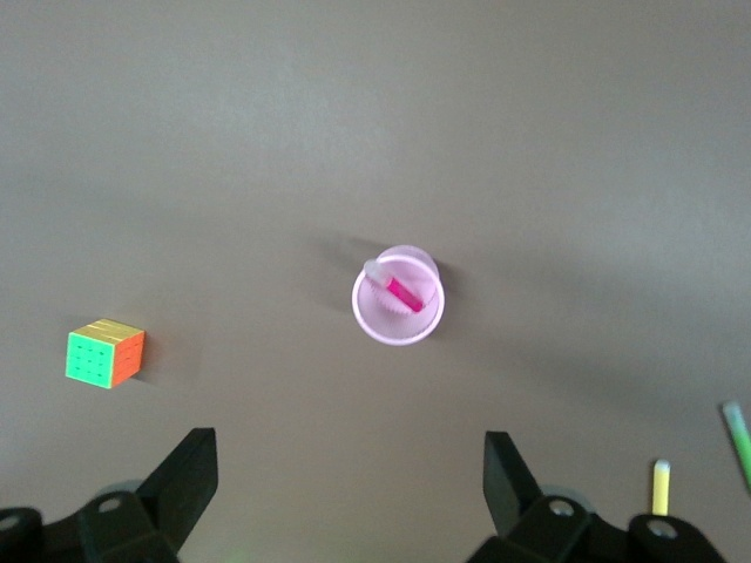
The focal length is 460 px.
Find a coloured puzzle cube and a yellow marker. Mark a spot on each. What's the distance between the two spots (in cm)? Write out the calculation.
Coloured puzzle cube: at (106, 351), depth ~ 53.8 cm
Yellow marker: at (661, 477), depth ~ 54.5 cm
Difference across the image ~ 68.4 cm
Depth difference = 54.5 - 53.8 = 0.7 cm
Distance = sqrt(difference across the image**2 + depth difference**2) = sqrt(68.4**2 + 0.7**2) = 68.4 cm
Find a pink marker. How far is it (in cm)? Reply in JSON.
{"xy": [377, 272], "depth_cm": 42.9}
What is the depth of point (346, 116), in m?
0.507
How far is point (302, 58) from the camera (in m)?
0.499
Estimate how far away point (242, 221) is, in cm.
54.7
